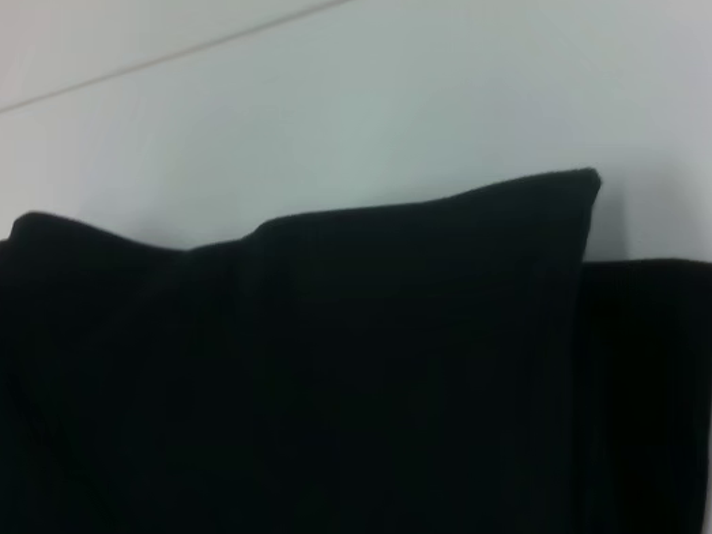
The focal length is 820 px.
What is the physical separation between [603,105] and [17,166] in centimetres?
32.1

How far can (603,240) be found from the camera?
23.6 centimetres

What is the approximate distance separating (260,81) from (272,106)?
2.0cm

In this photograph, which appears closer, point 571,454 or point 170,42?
point 571,454

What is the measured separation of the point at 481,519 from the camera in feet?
0.715

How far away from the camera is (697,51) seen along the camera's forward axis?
0.245 meters

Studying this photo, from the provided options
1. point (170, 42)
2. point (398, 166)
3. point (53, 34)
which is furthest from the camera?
point (53, 34)

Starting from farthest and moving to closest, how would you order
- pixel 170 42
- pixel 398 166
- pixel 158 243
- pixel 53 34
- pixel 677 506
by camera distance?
pixel 53 34 → pixel 170 42 → pixel 158 243 → pixel 398 166 → pixel 677 506

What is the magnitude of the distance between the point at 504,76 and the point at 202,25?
0.602ft

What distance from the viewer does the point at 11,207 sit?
42.8 centimetres

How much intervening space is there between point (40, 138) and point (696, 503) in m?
0.373

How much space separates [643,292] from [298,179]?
14.2cm

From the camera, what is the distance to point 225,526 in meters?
0.261

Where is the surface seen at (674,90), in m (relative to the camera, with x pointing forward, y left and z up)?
(0.243, -0.093, 0.052)

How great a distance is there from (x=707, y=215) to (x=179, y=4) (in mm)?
300

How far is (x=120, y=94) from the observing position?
41.8 centimetres

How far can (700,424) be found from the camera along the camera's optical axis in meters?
0.201

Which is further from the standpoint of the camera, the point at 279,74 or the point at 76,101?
the point at 76,101

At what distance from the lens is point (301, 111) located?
33.3cm

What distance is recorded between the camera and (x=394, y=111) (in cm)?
30.3

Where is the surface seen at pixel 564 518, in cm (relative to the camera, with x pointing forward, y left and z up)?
(20.6, -5.1, -6.2)

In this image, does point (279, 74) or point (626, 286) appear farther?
point (279, 74)

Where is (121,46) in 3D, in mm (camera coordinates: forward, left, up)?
(439, 125, 117)
